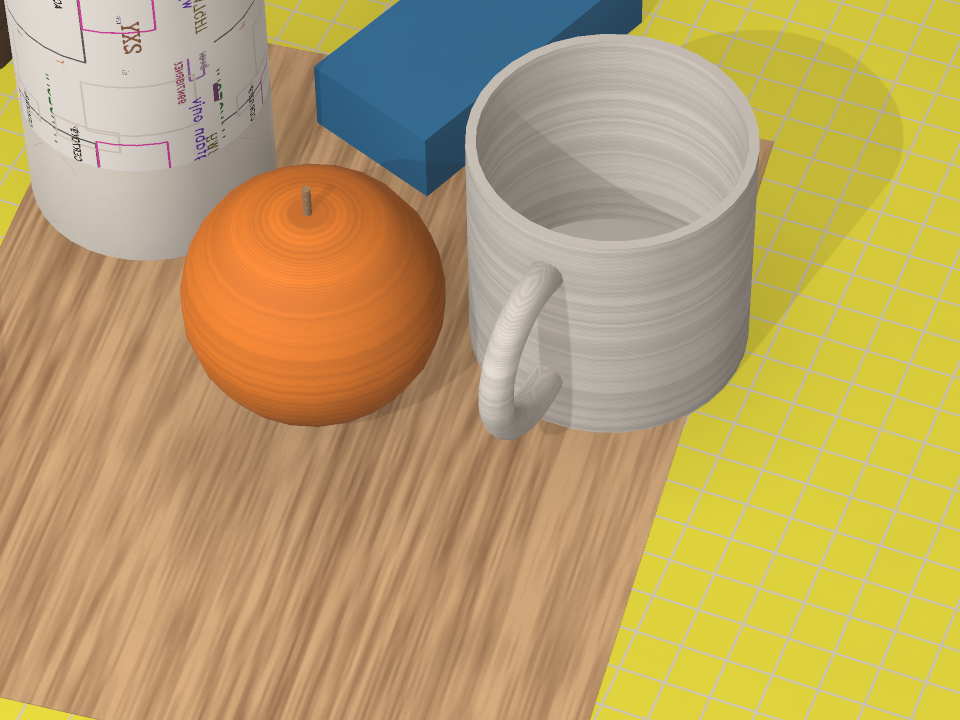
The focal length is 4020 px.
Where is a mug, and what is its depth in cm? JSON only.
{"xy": [608, 178], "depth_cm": 120.7}
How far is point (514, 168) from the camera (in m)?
1.187
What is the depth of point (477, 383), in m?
1.186
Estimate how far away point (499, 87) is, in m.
1.153
